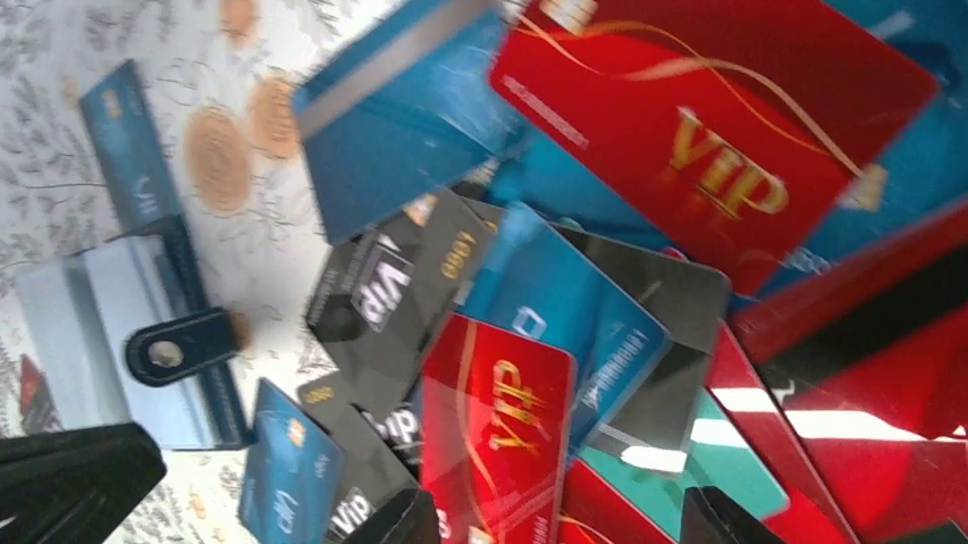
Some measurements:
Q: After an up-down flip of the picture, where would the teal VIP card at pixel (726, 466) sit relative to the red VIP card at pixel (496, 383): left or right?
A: right
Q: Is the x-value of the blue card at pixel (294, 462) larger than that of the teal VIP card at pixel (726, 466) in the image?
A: no
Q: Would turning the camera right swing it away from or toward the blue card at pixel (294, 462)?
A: away from
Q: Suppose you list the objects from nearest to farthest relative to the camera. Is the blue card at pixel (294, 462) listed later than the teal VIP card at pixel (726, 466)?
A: yes
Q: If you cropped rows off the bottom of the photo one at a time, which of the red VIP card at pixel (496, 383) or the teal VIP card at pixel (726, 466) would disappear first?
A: the teal VIP card
